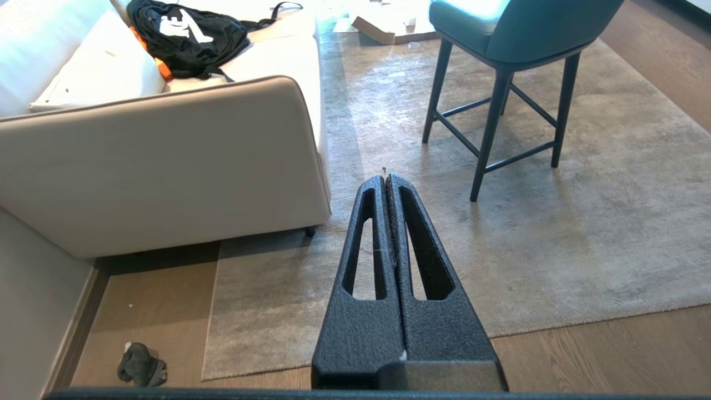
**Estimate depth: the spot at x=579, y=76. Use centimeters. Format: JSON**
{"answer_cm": 174}

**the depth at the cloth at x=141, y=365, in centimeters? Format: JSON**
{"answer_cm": 101}

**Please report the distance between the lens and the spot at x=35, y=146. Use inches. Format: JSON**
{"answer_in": 31}

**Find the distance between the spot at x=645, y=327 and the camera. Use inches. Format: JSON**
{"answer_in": 40}

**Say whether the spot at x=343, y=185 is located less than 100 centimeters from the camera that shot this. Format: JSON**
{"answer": false}

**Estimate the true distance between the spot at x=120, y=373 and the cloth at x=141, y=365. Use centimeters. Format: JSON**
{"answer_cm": 8}

